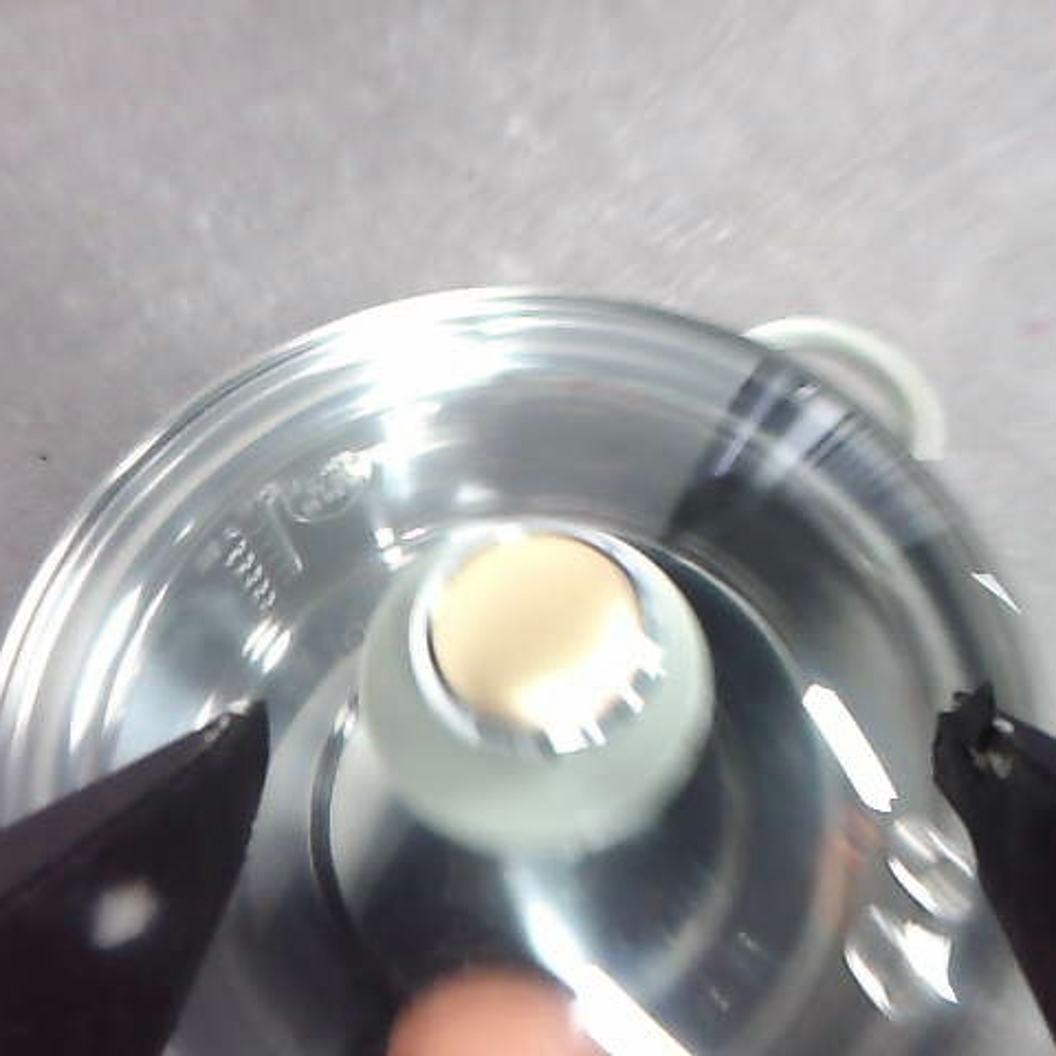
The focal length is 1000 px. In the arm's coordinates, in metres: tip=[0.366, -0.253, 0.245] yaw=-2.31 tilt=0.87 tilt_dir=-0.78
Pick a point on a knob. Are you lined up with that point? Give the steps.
Knob: pixel (535, 694)
Where the gripper would land, going straight down: (594, 850)
Offset right in the image ≈ -0.011 m
Offset up in the image ≈ 0.022 m
Image right, in the arm's axes = (cos(yaw), sin(yaw)) = (cos(-2.31), sin(-2.31)) = (-0.674, -0.739)
Image up, in the arm's axes = (-sin(yaw), cos(yaw)) = (0.739, -0.674)
Move = offset right * image right + offset up * image up = -0.011 * (-0.674, -0.739) + 0.022 * (0.739, -0.674) = (0.024, -0.007) m
Goal = tip + move = (0.366, -0.253) + (0.024, -0.007) = (0.390, -0.260) m
Length of the move = sqrt(0.024^2 + (-0.007)^2) = 0.025 m
Lined up (within 0.02 m)? 0.025 >= 0.02, so no
